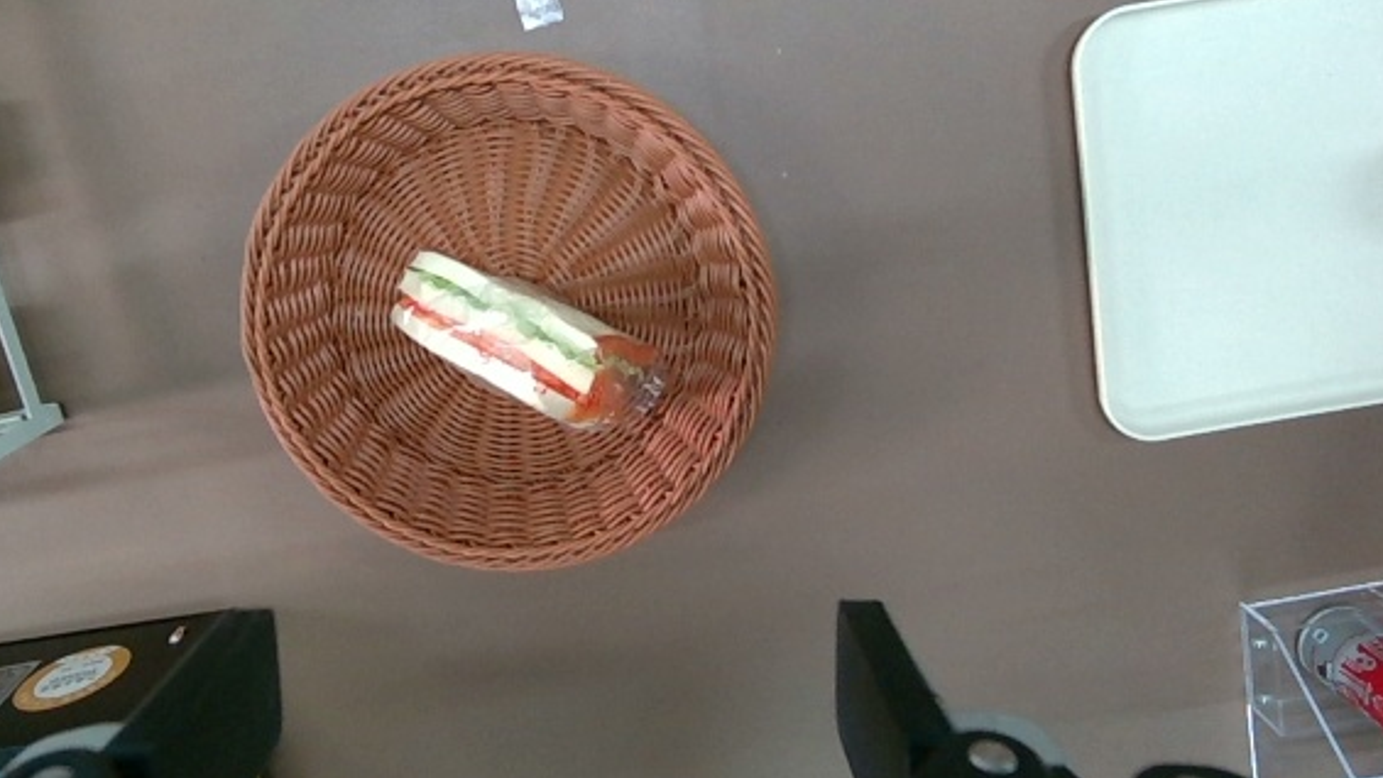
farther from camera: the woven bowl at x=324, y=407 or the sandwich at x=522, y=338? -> The woven bowl.
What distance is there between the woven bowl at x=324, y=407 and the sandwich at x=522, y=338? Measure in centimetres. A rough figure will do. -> Approx. 15 cm.
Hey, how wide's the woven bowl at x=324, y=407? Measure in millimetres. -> Approx. 297 mm.
